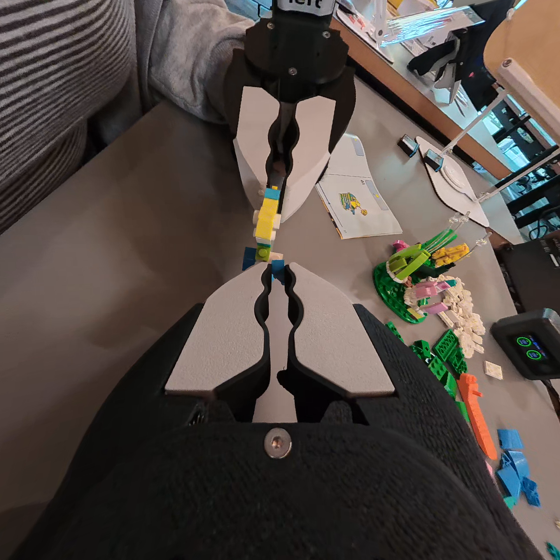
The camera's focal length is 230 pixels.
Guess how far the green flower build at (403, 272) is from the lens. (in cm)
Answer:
I'd estimate 23.7 centimetres.
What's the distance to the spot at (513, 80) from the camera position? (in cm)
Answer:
Maybe 39.8 centimetres.
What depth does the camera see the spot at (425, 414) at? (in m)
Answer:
I'd say 0.059 metres.
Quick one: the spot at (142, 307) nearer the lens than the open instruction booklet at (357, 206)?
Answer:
yes
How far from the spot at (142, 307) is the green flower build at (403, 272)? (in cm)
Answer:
About 23.1 centimetres, straight-line.
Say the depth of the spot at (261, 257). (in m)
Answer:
Approximately 0.137 metres.
